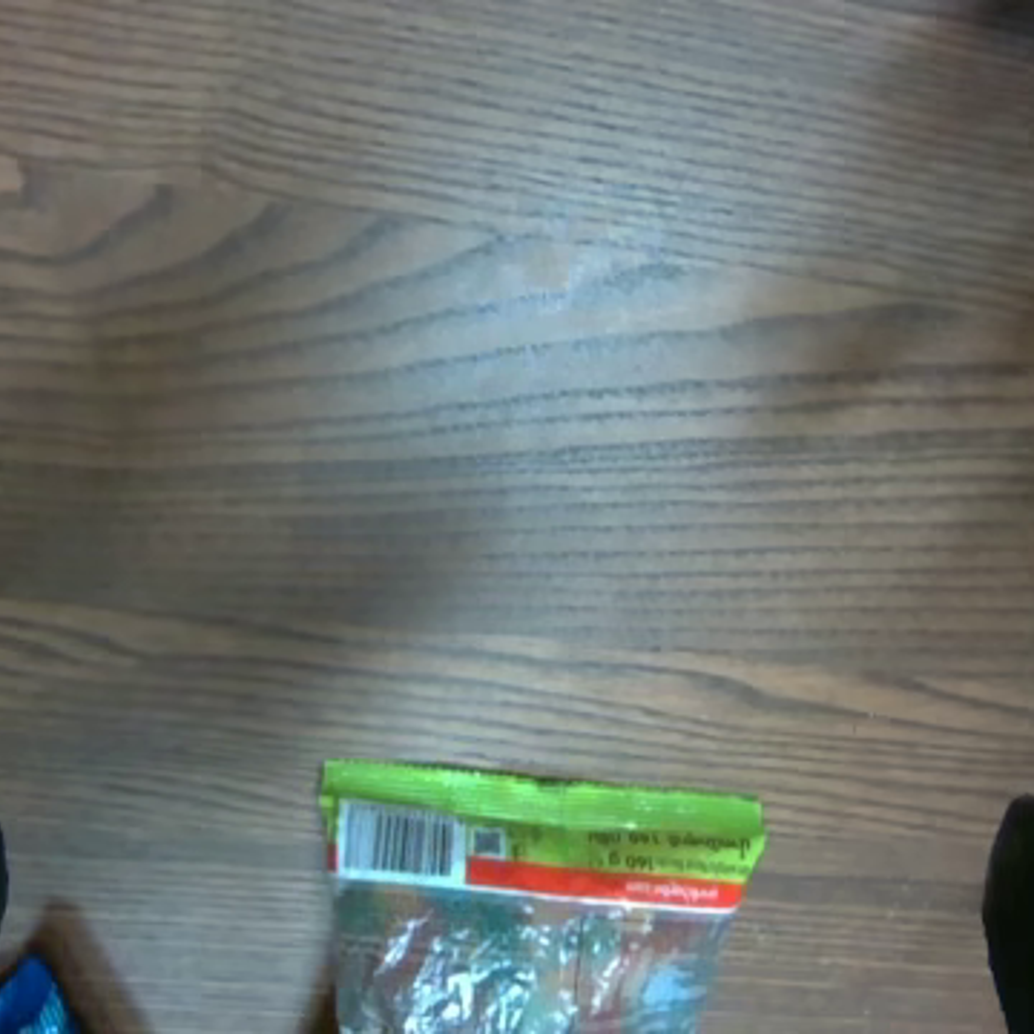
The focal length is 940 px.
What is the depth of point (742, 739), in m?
0.304
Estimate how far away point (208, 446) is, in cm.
26.7
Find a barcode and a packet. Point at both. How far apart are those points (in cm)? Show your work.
Barcode: at (397, 845), depth ≈ 29.5 cm
Packet: at (538, 891), depth ≈ 30.4 cm
Gap in the image plane ≈ 4.9 cm
Depth gap = 30.4 - 29.5 = 0.9 cm
Straight-line distance = √(gap in the image plane² + depth gap²) = √(4.9² + 0.9²) = 5.0 cm
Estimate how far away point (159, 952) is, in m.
0.292
